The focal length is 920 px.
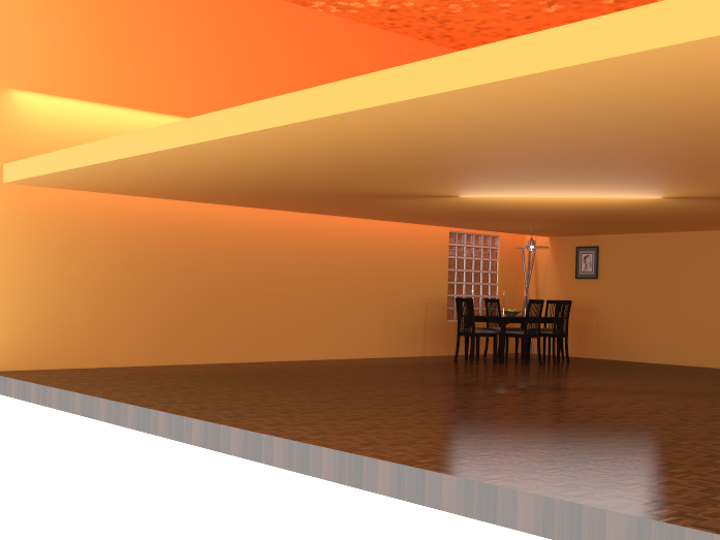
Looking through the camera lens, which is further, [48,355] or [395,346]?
[395,346]

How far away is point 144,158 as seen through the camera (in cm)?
641

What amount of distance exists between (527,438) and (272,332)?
5738 mm

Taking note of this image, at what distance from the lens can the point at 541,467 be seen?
4.31 meters

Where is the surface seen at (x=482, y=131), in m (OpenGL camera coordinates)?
(0.68, 0.76, -5.13)

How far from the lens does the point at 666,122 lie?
4771mm

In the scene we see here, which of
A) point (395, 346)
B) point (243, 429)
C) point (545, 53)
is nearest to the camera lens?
point (545, 53)

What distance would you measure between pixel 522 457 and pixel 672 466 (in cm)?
72

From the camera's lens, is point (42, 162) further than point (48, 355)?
No

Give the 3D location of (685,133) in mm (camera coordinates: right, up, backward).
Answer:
(1769, 739, -5076)

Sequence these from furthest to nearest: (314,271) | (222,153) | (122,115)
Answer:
(314,271)
(122,115)
(222,153)

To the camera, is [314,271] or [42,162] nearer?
[42,162]

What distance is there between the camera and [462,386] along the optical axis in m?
8.19

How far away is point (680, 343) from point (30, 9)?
8.60 meters

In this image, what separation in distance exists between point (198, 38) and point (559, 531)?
770cm

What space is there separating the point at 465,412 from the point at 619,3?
632cm

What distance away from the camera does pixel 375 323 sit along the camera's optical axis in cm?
1171

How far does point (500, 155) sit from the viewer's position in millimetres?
5957

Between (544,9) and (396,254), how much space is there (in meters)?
3.46

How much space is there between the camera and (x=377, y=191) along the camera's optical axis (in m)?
8.13

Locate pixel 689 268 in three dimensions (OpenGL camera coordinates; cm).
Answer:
(420, 1, -1182)

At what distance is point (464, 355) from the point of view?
41.6ft

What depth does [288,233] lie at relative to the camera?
10.8m
